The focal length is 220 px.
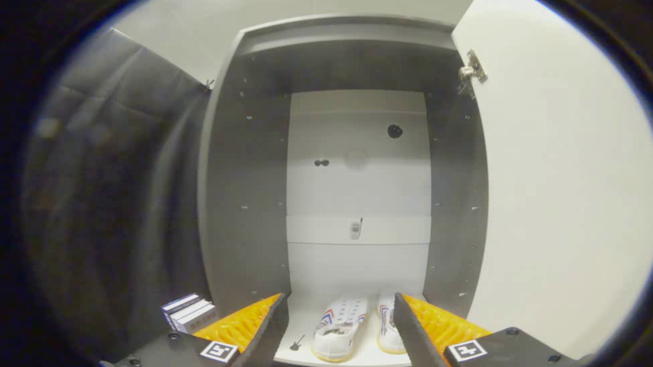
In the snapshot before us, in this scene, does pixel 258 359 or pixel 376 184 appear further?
pixel 376 184

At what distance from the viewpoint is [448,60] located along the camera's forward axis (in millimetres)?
305

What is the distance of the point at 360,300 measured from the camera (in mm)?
398

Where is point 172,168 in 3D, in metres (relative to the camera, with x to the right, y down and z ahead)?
(-0.614, -0.093, 0.717)

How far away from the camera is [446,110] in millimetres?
357

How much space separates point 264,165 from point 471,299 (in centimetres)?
42.6

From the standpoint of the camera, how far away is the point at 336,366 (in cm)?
22.0

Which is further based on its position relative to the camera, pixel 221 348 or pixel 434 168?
pixel 434 168

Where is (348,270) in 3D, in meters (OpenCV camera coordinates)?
(0.051, 0.238, 0.489)

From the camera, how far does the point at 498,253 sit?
0.175 metres

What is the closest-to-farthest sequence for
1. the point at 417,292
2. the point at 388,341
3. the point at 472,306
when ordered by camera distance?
the point at 472,306 < the point at 388,341 < the point at 417,292

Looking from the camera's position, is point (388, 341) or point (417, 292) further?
point (417, 292)

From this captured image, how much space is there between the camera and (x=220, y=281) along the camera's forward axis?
0.230 m

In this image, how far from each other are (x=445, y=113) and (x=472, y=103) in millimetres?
126

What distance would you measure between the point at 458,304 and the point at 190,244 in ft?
2.946

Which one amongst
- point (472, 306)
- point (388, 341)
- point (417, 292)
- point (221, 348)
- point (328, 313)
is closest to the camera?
point (221, 348)

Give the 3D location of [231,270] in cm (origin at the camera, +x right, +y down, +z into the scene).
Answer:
(-13.5, 13.1, 26.1)

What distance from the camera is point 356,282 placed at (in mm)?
483

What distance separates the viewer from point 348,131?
52.6 cm

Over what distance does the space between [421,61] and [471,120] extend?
202 millimetres

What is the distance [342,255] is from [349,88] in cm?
48.5

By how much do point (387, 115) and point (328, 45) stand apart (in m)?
0.257

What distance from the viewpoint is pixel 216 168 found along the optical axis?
25.6 cm
